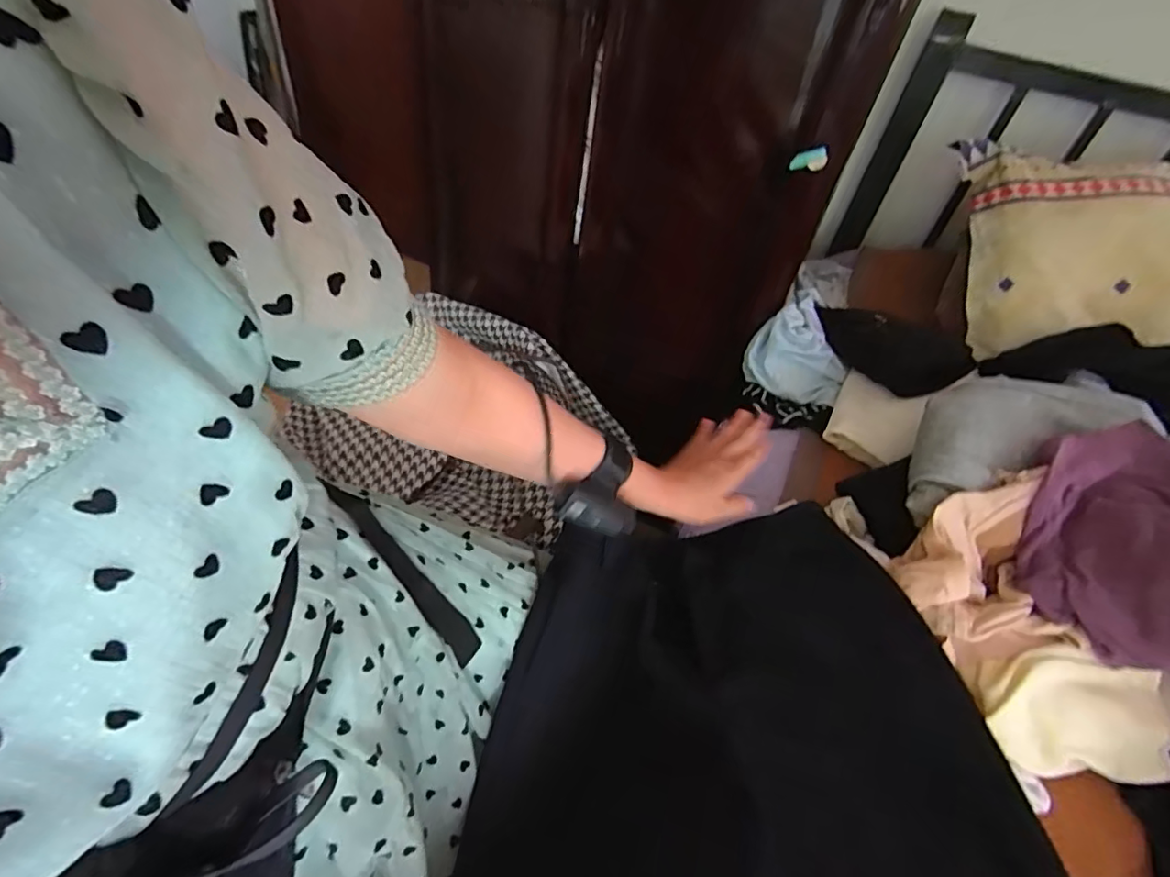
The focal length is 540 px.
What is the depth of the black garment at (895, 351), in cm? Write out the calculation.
Edges: (821, 325), (975, 367)
Actual size ≈ 24.4 cm
Size in pixels = √((975 − 821)² + (367 − 325)²) = 160 px
Depth = focal length × actual size ÷ size in pixels = 540 × 24.4 ÷ 160 = 82.3 cm
